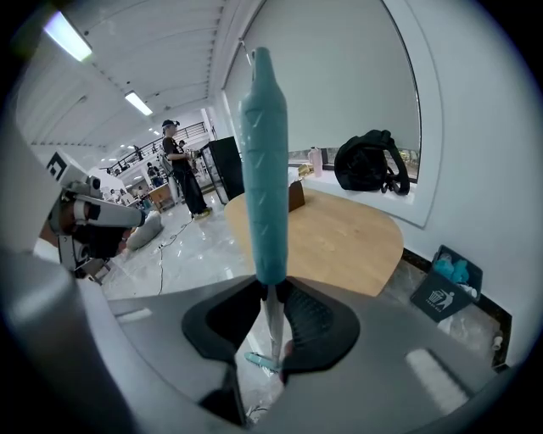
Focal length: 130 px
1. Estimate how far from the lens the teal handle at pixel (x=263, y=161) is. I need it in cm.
5.8
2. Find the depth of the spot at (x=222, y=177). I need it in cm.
178.4
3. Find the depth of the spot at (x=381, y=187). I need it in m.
0.606
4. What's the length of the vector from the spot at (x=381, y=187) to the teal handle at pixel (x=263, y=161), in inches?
33.2
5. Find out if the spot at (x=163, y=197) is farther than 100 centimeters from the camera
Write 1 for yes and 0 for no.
1
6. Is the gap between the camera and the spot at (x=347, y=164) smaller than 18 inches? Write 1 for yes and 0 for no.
0
